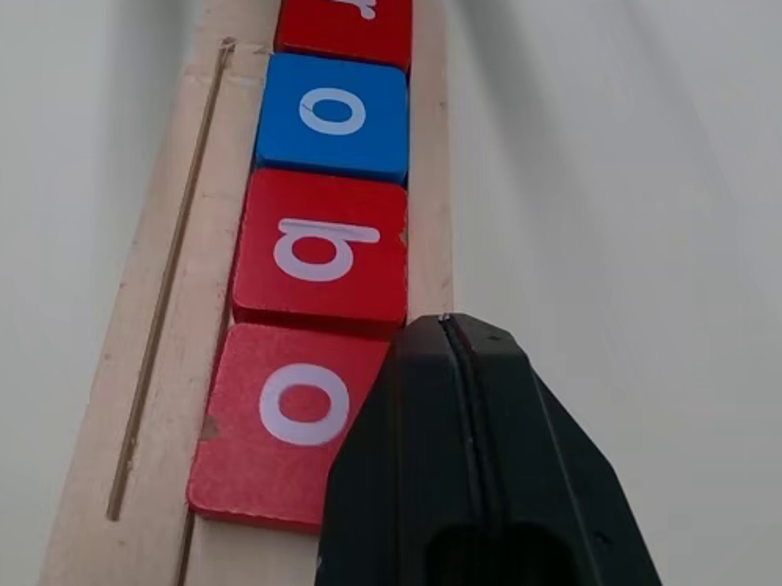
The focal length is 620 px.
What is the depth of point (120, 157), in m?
0.131
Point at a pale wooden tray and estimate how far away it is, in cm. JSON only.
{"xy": [142, 577], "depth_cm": 8.9}
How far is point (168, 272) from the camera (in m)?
0.115
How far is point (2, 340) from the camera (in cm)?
10.9
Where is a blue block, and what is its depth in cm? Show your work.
Location: (333, 117)
Endpoints: (262, 108), (407, 126)
Apparent size = √((407 - 262)² + (126 - 108)²) = 146 px
Real size ≈ 3.1 cm
Depth = focal length · real size / apparent size = 620 · 3.1 / 146 = 13.2 cm
